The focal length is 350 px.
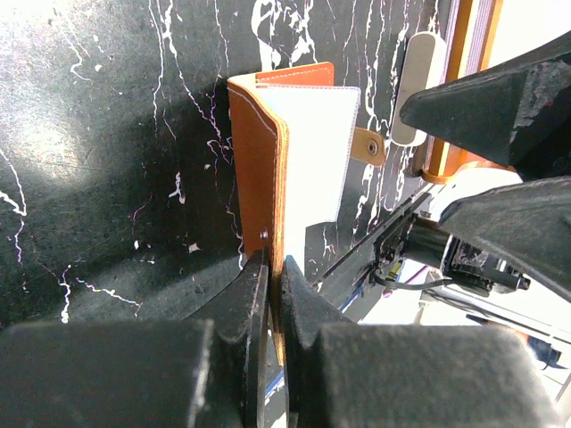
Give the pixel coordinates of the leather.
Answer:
(275, 288)

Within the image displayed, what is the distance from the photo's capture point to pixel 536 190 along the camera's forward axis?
108 millimetres

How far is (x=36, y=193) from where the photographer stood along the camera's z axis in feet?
0.383

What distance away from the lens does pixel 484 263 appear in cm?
41.2

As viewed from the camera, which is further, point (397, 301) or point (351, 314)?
point (397, 301)

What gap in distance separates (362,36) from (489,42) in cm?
38.7

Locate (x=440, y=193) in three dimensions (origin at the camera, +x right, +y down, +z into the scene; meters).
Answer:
(0.281, -0.039, 0.606)

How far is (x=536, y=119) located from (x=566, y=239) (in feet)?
0.274

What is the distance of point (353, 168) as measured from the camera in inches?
12.29

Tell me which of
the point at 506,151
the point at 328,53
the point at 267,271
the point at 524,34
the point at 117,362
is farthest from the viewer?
the point at 524,34

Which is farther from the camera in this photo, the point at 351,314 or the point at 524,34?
the point at 524,34

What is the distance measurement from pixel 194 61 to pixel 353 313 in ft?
1.160

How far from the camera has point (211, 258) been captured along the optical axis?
19.6cm

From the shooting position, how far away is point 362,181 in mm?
338

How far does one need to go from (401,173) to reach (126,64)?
36.5cm

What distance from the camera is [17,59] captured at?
103mm

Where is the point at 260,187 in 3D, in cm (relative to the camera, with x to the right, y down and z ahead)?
(-0.7, -1.0, 12.7)

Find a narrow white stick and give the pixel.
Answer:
(414, 86)

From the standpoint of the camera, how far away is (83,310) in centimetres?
14.2
